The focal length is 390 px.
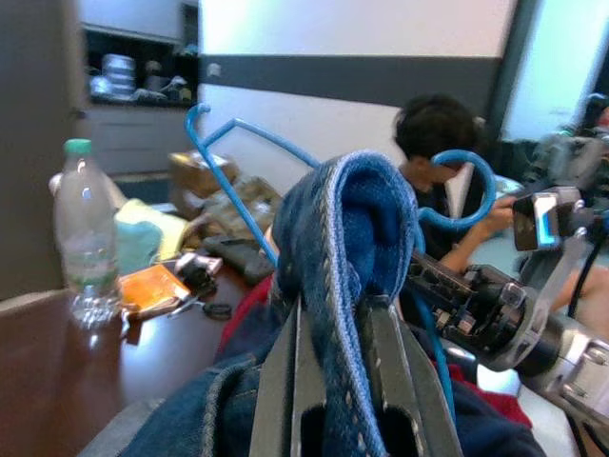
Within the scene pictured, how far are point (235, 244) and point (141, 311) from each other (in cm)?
27.1

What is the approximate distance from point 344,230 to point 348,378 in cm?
3.8

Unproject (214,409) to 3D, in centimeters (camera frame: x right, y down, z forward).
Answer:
(-2.3, 4.6, 9.7)

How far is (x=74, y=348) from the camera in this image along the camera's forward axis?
525mm

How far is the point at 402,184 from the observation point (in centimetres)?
9.8

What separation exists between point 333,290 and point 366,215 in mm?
33

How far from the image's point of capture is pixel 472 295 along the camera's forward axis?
261mm

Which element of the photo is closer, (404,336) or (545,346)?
(404,336)

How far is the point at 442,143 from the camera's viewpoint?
0.95m

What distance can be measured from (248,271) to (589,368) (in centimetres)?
56.4

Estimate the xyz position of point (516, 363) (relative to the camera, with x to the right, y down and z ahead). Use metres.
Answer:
(0.143, 0.092, 0.259)

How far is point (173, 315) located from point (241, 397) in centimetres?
56.7

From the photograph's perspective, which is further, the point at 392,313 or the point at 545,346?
the point at 545,346

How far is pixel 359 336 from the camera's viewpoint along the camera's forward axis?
7.9 cm

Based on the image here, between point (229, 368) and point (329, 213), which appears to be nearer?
point (329, 213)

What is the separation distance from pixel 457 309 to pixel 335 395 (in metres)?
0.22

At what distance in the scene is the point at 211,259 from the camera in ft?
2.57

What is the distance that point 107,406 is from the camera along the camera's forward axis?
44.4 cm

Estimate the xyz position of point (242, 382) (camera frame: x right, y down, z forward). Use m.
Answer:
(-0.017, 0.043, 0.106)

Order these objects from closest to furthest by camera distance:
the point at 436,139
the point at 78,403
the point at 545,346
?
the point at 545,346 < the point at 78,403 < the point at 436,139

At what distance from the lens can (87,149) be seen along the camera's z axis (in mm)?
517

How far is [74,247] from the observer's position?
20.90 inches

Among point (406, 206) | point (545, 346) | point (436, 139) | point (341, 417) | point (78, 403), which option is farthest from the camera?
point (436, 139)
